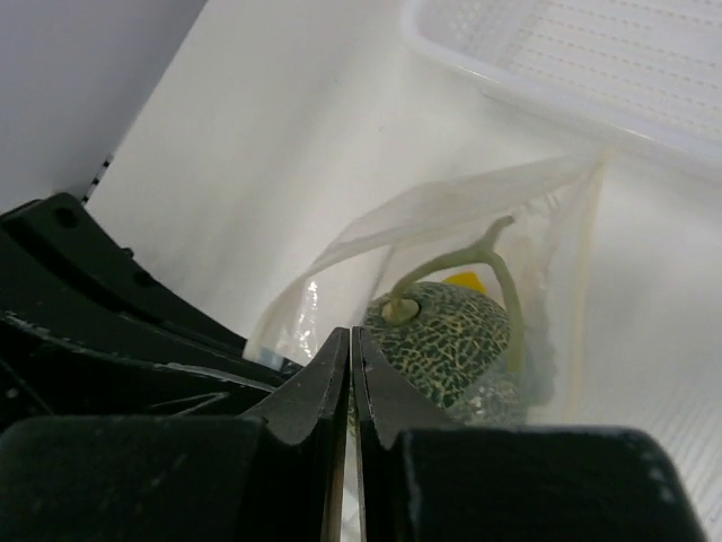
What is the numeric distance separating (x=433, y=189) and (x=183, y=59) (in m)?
0.417

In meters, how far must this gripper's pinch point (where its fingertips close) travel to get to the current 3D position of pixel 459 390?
0.083

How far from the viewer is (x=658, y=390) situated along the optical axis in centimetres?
30.5

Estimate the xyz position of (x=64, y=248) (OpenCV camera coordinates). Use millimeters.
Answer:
(-98, -9, 145)

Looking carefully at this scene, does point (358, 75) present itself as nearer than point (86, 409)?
No

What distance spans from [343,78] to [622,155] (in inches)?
11.25

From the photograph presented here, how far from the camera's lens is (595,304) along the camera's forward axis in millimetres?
333

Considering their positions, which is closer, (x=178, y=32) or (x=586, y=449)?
(x=586, y=449)

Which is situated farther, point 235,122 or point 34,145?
point 34,145

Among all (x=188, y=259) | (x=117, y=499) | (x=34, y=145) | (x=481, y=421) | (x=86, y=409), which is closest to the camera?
(x=117, y=499)

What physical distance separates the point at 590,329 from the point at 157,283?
0.992ft

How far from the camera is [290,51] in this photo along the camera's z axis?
1.694 ft

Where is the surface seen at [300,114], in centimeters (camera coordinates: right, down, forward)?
(-6.7, -17.8, 48.9)

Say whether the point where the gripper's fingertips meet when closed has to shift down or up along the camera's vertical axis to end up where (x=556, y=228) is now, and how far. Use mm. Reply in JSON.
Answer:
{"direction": "up", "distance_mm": 57}

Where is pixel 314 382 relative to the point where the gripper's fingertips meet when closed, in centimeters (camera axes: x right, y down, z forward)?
(-0.6, 0.3, -5.4)

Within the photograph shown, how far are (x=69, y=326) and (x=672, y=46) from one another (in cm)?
44.4

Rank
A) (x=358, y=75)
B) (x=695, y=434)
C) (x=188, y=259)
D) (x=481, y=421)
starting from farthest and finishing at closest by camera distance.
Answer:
(x=188, y=259)
(x=358, y=75)
(x=695, y=434)
(x=481, y=421)

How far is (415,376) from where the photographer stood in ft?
0.677

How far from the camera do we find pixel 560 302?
343mm

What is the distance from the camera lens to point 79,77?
598 millimetres

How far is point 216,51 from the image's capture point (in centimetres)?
56.9

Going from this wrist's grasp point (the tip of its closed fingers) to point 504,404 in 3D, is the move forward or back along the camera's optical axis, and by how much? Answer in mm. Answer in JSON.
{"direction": "forward", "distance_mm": 66}

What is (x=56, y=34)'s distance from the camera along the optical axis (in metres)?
0.557

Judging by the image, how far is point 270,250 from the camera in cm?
46.7

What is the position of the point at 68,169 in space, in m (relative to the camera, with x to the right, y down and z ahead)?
(-0.434, -0.155, 0.648)

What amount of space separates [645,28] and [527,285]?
23.2cm

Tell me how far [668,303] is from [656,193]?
3.30 inches
